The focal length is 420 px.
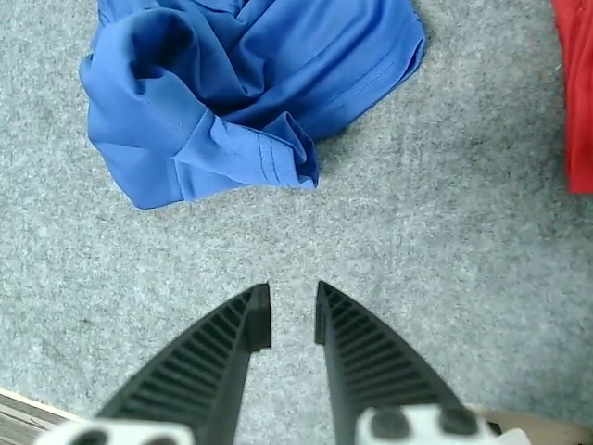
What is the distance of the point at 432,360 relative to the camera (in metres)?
0.253

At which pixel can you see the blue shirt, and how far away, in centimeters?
[242,83], 26.1 centimeters

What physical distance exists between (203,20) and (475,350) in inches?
10.13

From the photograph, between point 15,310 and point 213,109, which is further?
point 15,310

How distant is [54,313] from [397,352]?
32.6 centimetres

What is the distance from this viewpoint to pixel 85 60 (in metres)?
0.223

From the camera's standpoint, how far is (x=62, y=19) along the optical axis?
0.325 metres

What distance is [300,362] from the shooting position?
0.278 meters

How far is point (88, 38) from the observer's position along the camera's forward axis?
31.8 centimetres

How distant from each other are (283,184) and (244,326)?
10.7 centimetres

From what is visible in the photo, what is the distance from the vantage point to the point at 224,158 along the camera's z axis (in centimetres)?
20.1

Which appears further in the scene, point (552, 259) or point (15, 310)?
point (15, 310)

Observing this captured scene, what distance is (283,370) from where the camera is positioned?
0.281 metres

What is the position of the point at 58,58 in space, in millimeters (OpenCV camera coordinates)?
(-184, -128, 327)

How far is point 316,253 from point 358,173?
0.190 feet

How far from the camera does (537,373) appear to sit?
0.780 ft

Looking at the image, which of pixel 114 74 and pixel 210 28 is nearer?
pixel 114 74

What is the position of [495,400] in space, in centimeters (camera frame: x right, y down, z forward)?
(11.6, 10.2, 24.4)
